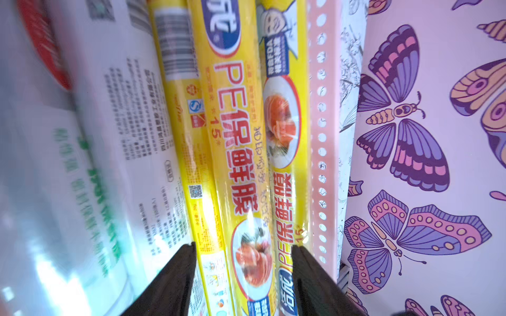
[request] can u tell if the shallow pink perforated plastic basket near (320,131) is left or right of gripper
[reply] Right, as far as I can tell.
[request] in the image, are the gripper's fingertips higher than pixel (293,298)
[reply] Yes.
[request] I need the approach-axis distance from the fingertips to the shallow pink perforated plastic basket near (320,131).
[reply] Looks like 9.1 cm.
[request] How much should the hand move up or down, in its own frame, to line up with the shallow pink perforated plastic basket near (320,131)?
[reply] It's 3.3 cm up.
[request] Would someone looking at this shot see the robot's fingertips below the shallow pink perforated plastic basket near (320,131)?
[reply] Yes.
